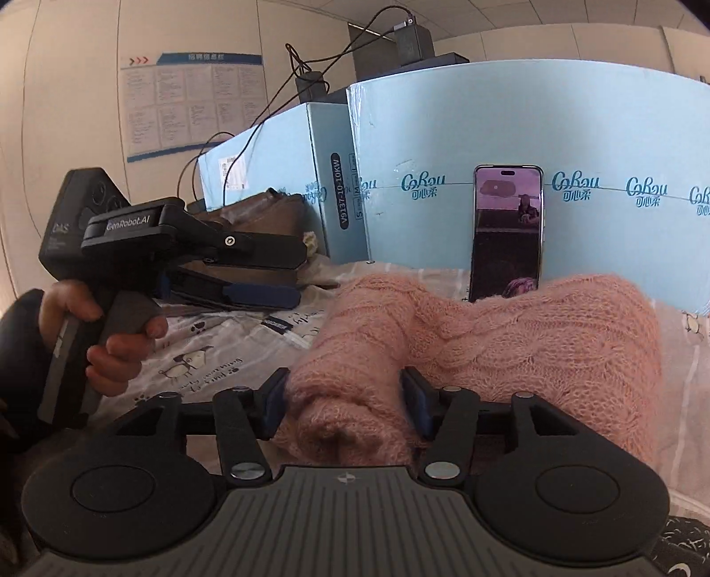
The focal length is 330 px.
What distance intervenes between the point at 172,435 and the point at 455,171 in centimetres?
35.4

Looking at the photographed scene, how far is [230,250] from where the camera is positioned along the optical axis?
6.12 inches

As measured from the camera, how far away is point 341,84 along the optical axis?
9.198 ft

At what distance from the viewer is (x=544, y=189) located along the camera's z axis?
283 mm

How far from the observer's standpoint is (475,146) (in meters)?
0.31

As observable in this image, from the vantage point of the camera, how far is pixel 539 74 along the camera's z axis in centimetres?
23.8

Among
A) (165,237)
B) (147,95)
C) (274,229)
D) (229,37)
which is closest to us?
(165,237)

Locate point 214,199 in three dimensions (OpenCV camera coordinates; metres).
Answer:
(-0.313, -0.233, 0.742)

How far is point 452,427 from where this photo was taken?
0.07m

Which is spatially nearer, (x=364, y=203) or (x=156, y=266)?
(x=156, y=266)

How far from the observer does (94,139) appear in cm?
143.0

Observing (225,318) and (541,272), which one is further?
(225,318)

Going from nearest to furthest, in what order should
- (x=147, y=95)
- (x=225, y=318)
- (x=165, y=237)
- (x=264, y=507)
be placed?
(x=264, y=507) < (x=165, y=237) < (x=225, y=318) < (x=147, y=95)

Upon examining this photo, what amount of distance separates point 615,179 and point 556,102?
9.8 centimetres

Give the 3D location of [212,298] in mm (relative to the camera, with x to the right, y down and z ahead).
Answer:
(-97, 3, 233)

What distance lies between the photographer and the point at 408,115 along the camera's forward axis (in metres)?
0.33

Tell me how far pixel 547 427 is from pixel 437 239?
321 mm

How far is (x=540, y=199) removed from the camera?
273 millimetres

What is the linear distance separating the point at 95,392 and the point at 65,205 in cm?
12.6

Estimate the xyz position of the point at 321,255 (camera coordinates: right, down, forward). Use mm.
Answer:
(-33, -57, 478)

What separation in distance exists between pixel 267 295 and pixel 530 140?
0.30 metres

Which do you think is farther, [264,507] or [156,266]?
[156,266]

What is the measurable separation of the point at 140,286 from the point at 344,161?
1.262ft
